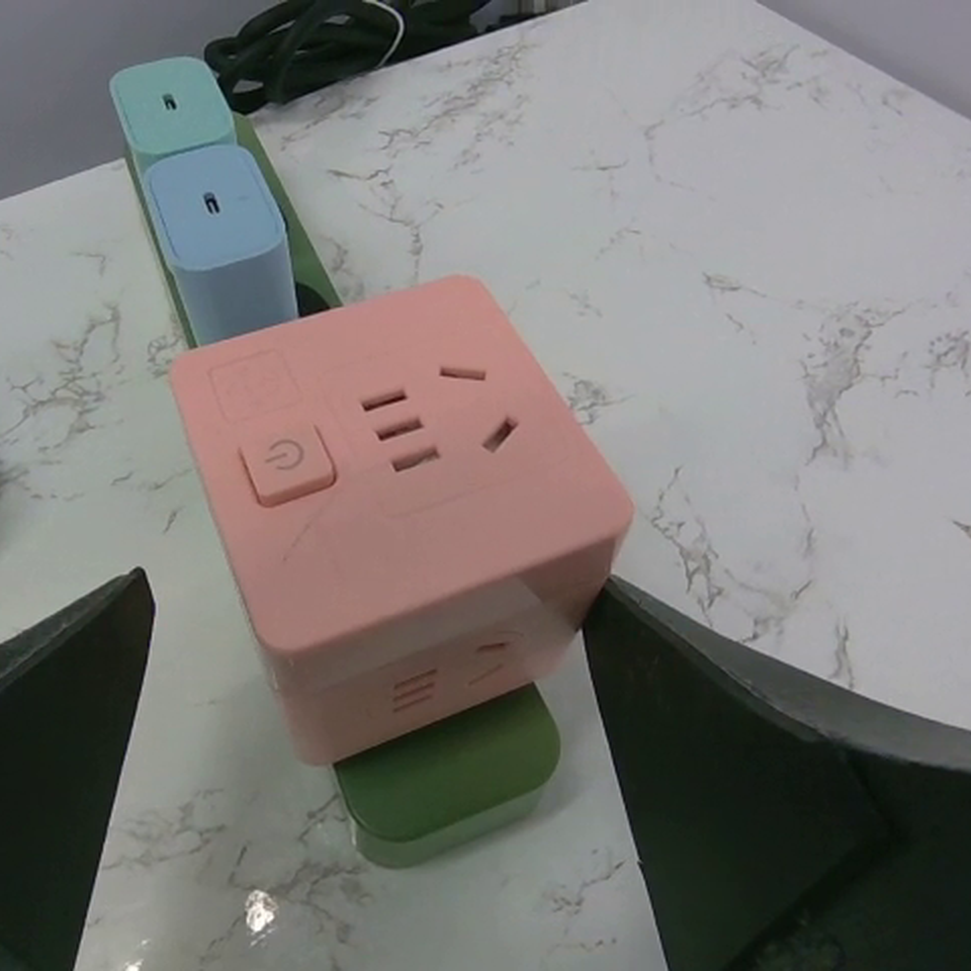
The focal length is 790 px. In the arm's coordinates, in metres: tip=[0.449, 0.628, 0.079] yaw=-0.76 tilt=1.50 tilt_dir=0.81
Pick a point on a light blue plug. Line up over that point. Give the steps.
Light blue plug: at (219, 223)
Where the gripper would land: (364, 597)
Gap right in the picture ~ -0.033 m
Gap up in the picture ~ 0.084 m
Picture right, in the arm's axes = (cos(yaw), sin(yaw)) = (cos(-0.76), sin(-0.76)) = (0.725, -0.689)
Picture up, in the arm's axes = (-sin(yaw), cos(yaw)) = (0.689, 0.725)
Move = gap right * picture right + gap up * picture up = -0.033 * (0.725, -0.689) + 0.084 * (0.689, 0.725) = (0.034, 0.084) m
Target = tip + move = (0.449, 0.628) + (0.034, 0.084) = (0.483, 0.712) m
Length of the move = sqrt(0.034**2 + 0.084**2) = 0.091 m
Lined up before moving (within 0.02 m)? 0.091 >= 0.02, so no
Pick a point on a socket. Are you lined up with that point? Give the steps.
Socket: at (429, 567)
Where the gripper would land: (364, 597)
Gap right in the picture ~ 0.009 m
Gap up in the picture ~ -0.014 m (as if seen from straight overhead; perspective puts the point's pixel above the landing spot)
Picture right, in the arm's axes = (cos(yaw), sin(yaw)) = (cos(-0.76), sin(-0.76)) = (0.725, -0.689)
Picture up, in the arm's axes = (-sin(yaw), cos(yaw)) = (0.689, 0.725)
Move = gap right * picture right + gap up * picture up = 0.009 * (0.725, -0.689) + (-0.014) * (0.689, 0.725) = (-0.003, -0.016) m
Target = tip + move = (0.449, 0.628) + (-0.003, -0.016) = (0.446, 0.612) m
Length of the move = sqrt((-0.003)**2 + (-0.016)**2) = 0.016 m
Lined up (within 0.02 m)? 0.016 < 0.02, so yes
